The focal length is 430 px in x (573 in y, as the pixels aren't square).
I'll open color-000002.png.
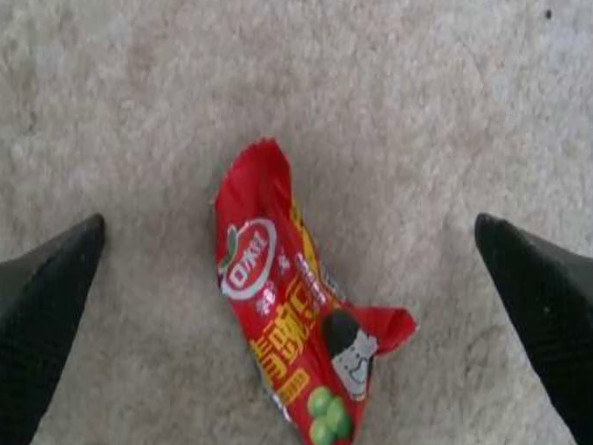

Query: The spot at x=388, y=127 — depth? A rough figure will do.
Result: 14 cm
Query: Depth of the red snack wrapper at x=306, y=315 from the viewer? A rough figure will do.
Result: 12 cm
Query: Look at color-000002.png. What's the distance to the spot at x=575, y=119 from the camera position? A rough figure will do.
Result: 16 cm
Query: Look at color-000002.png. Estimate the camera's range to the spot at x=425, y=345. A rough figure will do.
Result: 15 cm
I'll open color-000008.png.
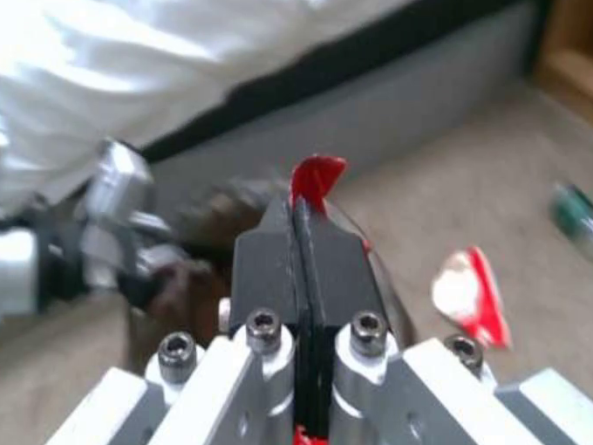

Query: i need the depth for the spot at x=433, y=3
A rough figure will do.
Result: 93 cm
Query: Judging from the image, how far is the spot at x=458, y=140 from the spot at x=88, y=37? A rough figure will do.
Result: 87 cm
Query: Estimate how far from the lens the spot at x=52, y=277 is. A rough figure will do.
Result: 39 cm
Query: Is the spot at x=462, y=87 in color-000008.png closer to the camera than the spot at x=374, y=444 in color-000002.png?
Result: No
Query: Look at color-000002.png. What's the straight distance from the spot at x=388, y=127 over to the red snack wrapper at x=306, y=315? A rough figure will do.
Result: 5 cm
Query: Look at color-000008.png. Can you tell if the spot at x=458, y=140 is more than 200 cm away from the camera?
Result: No
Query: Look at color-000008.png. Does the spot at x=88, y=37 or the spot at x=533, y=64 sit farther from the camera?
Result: The spot at x=533, y=64
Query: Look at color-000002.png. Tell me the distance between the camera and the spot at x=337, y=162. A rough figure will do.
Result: 14 cm
